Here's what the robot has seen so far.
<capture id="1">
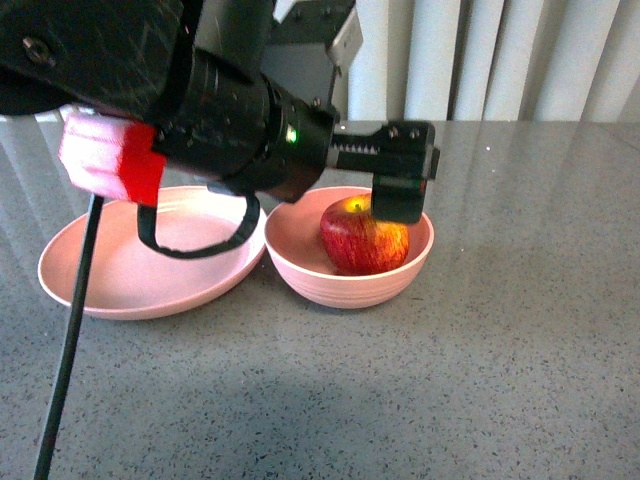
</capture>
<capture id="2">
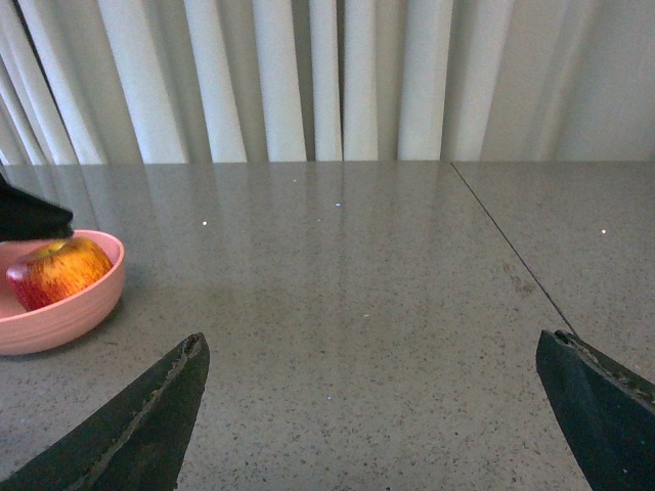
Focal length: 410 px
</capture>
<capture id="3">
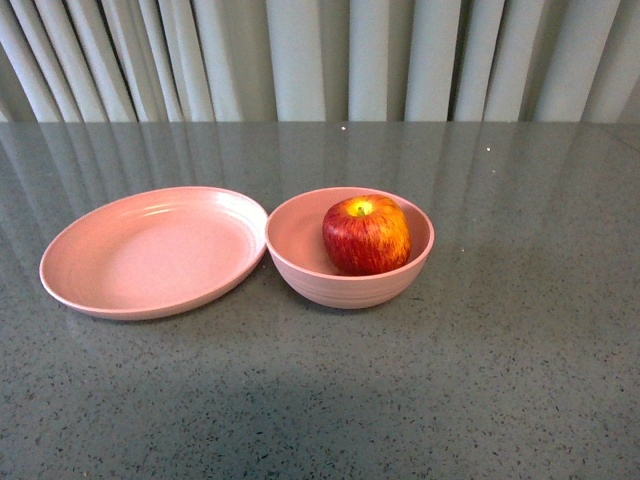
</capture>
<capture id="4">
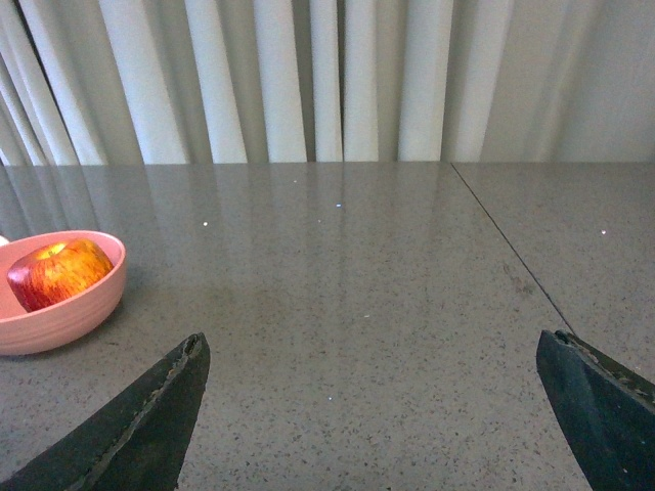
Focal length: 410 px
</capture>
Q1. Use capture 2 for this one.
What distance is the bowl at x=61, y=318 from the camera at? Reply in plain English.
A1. Maybe 0.289 m.

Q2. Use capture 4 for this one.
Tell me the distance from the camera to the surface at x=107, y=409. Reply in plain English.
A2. Roughly 0.071 m from the viewpoint.

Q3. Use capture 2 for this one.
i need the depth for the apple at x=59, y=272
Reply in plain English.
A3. 0.306 m, roughly.

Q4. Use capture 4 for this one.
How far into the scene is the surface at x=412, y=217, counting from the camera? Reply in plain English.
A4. I'd say 0.524 m.

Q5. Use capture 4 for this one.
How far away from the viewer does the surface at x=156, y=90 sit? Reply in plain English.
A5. Looks like 0.654 m.

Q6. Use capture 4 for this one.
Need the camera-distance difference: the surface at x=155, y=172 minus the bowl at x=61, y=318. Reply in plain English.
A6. 0.382 m behind.

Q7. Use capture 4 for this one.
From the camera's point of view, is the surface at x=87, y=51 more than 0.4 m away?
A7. Yes

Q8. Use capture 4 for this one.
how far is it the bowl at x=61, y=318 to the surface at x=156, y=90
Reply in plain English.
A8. Straight line: 0.485 m.

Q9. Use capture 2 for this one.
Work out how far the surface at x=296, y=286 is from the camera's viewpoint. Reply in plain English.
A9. Maybe 0.391 m.

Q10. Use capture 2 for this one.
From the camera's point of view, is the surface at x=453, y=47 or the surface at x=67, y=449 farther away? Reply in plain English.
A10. The farther one is the surface at x=453, y=47.

